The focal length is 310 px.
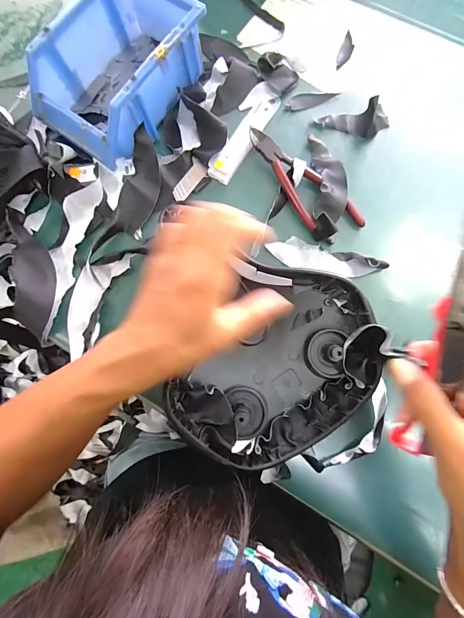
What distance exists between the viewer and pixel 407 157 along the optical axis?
1.127ft

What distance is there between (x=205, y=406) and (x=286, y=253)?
17.3cm

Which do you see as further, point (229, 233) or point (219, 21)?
point (219, 21)

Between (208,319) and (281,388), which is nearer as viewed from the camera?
(208,319)

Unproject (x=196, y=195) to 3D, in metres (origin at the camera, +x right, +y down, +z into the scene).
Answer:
(-0.040, -0.129, 0.345)

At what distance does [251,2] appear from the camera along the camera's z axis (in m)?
0.379

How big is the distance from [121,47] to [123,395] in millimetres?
416

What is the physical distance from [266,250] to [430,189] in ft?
0.650

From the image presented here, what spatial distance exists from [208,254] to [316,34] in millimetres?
365

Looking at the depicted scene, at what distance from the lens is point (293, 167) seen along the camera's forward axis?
1.084 ft

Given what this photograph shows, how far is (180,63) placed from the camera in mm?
321

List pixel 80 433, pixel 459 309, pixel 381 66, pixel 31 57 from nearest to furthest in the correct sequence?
pixel 459 309 < pixel 80 433 < pixel 31 57 < pixel 381 66

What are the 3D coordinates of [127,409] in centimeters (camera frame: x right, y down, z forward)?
(-15.6, 14.9, 48.5)

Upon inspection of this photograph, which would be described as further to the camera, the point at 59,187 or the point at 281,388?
the point at 59,187

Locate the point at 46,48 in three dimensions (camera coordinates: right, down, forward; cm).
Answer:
(-18.9, -26.6, 30.5)

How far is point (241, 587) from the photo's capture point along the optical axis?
17.4cm

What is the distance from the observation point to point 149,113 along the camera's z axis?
1.056 feet

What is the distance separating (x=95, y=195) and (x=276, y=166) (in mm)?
200

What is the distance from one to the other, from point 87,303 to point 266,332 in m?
0.193

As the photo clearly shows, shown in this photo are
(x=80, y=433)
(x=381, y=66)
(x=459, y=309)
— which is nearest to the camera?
(x=459, y=309)

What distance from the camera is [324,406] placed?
276 millimetres

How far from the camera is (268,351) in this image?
27.9 cm

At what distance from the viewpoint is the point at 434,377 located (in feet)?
0.657
